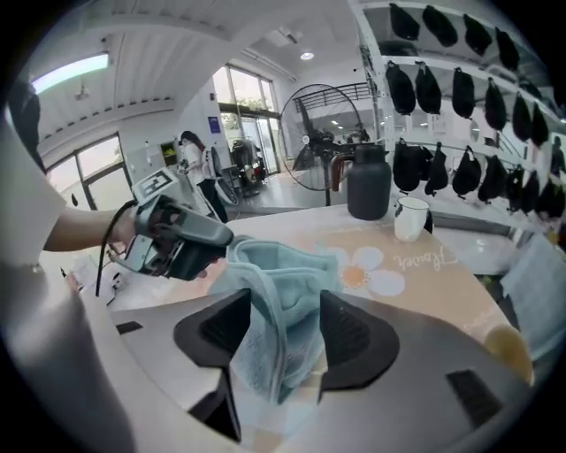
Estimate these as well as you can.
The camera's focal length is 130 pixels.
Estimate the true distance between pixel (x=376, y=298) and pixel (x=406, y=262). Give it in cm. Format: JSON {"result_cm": 11.7}
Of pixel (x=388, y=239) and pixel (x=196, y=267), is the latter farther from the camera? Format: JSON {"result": false}
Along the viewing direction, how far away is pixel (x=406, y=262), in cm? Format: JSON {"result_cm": 21.3}
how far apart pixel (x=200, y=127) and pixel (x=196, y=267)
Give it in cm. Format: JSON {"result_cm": 356.7}
